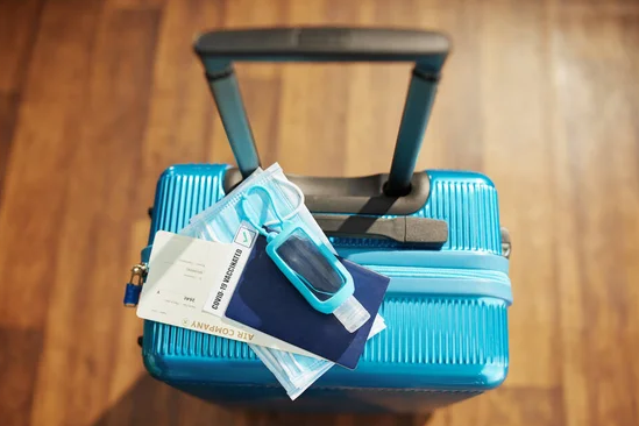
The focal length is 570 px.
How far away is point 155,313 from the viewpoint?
1.95ft

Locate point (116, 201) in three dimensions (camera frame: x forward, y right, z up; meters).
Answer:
(1.09, -0.39, 0.02)

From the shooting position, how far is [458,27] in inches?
46.4

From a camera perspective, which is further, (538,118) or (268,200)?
(538,118)

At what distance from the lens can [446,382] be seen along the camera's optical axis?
0.61 metres

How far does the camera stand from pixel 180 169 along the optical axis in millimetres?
661

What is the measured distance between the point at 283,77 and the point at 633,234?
73 centimetres

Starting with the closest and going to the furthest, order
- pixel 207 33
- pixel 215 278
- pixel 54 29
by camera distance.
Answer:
pixel 207 33, pixel 215 278, pixel 54 29

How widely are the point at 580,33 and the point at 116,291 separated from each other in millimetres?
1047

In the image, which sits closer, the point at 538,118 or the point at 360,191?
the point at 360,191

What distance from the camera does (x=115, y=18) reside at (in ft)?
3.92

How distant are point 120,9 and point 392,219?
88 centimetres

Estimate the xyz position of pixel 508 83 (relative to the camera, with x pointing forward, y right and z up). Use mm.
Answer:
(1146, 377, 260)

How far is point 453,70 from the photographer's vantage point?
1.15 meters

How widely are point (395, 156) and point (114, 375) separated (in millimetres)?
699

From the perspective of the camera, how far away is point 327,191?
665 mm

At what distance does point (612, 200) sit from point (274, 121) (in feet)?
2.17

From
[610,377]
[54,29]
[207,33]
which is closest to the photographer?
[207,33]

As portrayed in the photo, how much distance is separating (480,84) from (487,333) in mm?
676

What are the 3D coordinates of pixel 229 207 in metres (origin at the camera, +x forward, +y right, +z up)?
(0.61, -0.10, 0.01)

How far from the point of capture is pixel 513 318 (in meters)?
1.02

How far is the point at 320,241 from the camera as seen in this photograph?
0.60 m

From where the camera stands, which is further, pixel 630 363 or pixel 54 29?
pixel 54 29
